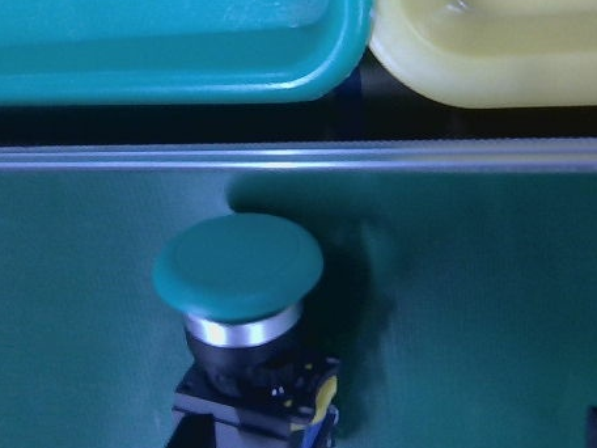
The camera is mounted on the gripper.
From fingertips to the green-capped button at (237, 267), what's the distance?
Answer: approx 60 millimeters
